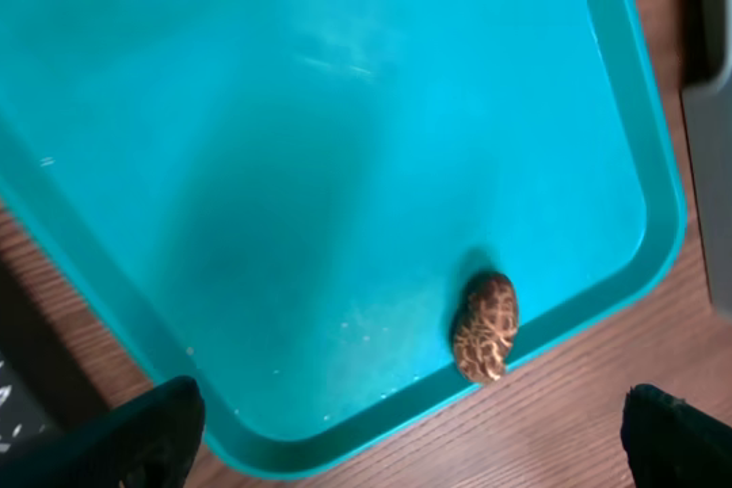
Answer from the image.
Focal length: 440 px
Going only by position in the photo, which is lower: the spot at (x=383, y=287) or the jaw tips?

The jaw tips

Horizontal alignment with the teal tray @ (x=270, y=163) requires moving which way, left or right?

Left

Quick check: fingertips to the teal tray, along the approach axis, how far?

Approximately 14.3cm

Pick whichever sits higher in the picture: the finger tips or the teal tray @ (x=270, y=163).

The teal tray @ (x=270, y=163)

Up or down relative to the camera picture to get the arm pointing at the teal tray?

Up

